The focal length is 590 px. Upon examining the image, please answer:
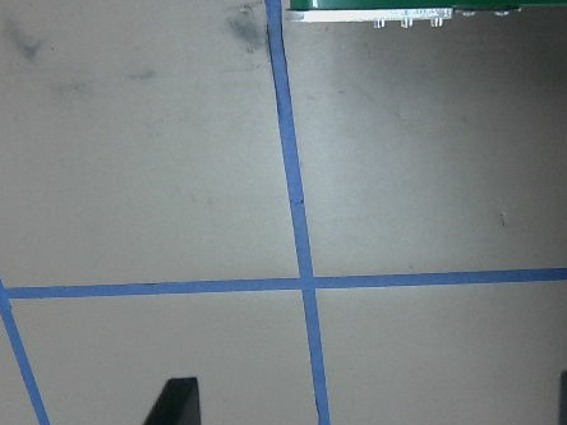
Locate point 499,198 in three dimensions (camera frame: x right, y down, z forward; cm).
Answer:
(14.4, -0.9, 38.5)

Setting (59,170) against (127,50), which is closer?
(127,50)

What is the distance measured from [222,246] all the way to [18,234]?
154 millimetres

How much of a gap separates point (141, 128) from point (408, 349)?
252 mm

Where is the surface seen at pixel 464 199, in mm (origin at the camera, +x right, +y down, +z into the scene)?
(121, -8, 389)

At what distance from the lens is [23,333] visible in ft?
1.628

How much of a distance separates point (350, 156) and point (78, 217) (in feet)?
0.666

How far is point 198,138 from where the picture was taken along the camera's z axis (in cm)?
40.1

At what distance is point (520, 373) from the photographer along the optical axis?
0.441m

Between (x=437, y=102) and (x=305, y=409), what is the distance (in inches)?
10.61

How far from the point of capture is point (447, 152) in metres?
0.377

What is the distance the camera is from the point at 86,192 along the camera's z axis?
0.431m

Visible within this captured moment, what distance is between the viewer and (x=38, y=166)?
42.9 centimetres

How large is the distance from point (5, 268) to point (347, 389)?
279 mm

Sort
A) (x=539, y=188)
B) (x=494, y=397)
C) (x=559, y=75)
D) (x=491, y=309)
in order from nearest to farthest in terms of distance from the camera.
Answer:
(x=559, y=75) < (x=539, y=188) < (x=491, y=309) < (x=494, y=397)

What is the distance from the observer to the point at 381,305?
0.434 m

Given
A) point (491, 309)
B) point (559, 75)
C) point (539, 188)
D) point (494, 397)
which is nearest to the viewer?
point (559, 75)

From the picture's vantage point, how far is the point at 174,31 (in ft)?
1.220

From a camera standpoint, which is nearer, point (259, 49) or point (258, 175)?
point (259, 49)

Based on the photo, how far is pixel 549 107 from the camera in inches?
13.94

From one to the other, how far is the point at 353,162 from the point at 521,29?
0.133 metres

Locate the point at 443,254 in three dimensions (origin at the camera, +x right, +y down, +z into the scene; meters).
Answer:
(0.112, 0.030, 0.409)

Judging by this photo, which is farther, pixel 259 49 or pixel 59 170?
pixel 59 170
